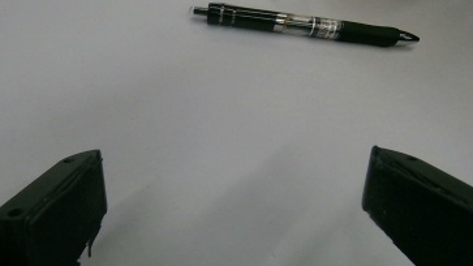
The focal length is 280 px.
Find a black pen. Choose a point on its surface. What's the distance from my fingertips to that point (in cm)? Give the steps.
Where the fingertips would meet: at (228, 162), depth: about 11.4 cm
Black pen: at (306, 26), depth: about 18.1 cm
Forward = object depth - fingertip depth = 18.1 - 11.4 = 6.7 cm
Right of the fingertips: about 5.6 cm
Down from the fingertips: about -8.2 cm
Straight-line distance = sqrt(forward^2 + right^2 + down^2) = sqrt(6.7^2 + 5.6^2 + (-8.2)^2) = 12.0 cm
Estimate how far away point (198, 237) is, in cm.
11.5
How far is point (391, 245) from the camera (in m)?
0.119
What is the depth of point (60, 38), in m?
0.165
